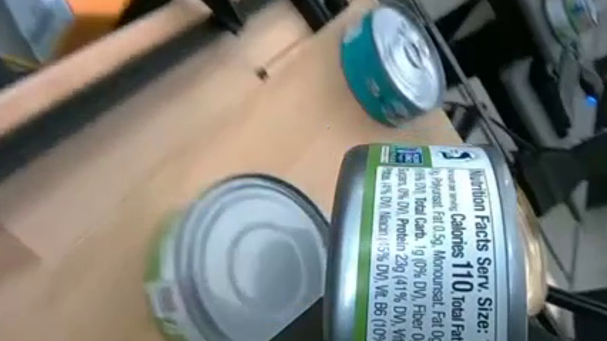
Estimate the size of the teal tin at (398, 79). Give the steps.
Physical size: about 7.8 cm
Edge pixels: (363, 16), (418, 116)
Apparent size = sqrt((418 - 363)^2 + (116 - 16)^2) = 114 px
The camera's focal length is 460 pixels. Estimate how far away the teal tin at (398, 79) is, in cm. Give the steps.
Depth = focal length * physical size / apparent size = 460 * 7.8 / 114 = 31.5 cm
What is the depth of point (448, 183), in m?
0.087
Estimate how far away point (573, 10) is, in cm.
78.5
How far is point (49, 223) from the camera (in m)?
0.297
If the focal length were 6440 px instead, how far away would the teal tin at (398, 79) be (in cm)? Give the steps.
Depth = focal length * physical size / apparent size = 6440 * 7.8 / 114 = 440.6 cm
